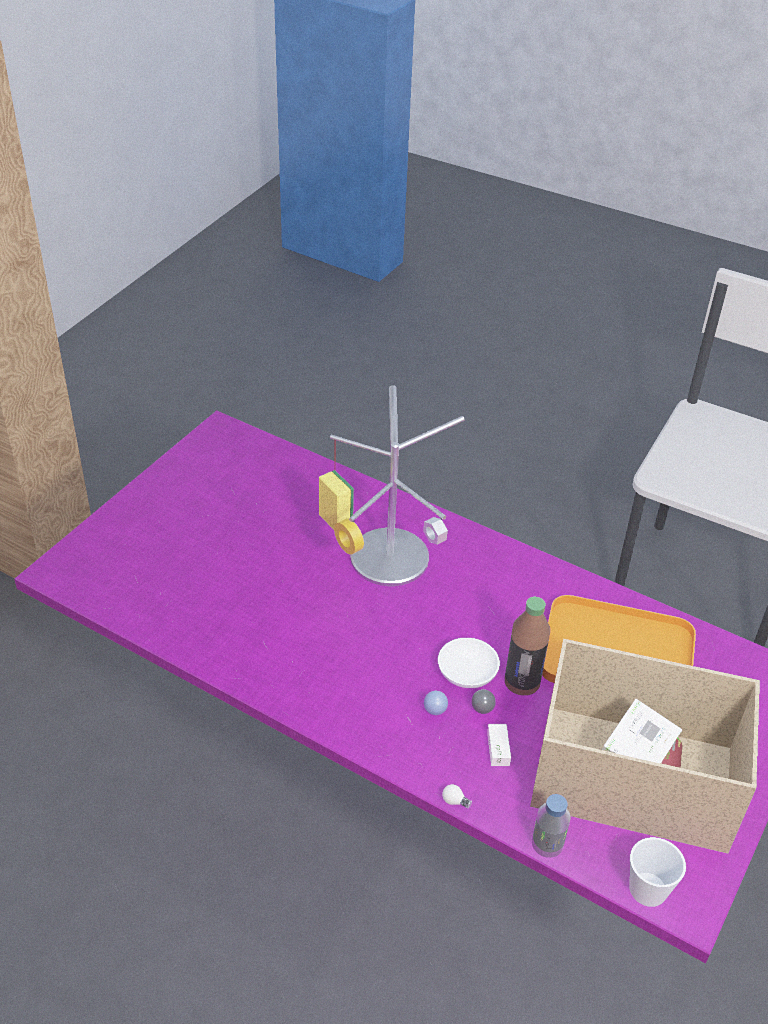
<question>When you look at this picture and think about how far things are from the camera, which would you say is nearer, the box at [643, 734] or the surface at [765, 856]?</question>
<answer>the box at [643, 734]</answer>
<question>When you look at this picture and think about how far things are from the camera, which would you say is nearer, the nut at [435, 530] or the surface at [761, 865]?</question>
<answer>the nut at [435, 530]</answer>
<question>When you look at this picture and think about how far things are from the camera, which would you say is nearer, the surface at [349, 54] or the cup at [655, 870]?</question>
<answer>the cup at [655, 870]</answer>
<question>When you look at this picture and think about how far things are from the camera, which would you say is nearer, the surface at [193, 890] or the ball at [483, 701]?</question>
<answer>the ball at [483, 701]</answer>
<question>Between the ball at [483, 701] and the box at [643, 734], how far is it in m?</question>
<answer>around 0.27 m</answer>
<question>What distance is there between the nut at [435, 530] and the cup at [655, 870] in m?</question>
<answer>around 0.63 m</answer>
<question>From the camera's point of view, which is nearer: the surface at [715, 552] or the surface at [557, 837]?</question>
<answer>the surface at [557, 837]</answer>
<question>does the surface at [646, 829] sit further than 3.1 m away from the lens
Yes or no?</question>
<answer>no</answer>
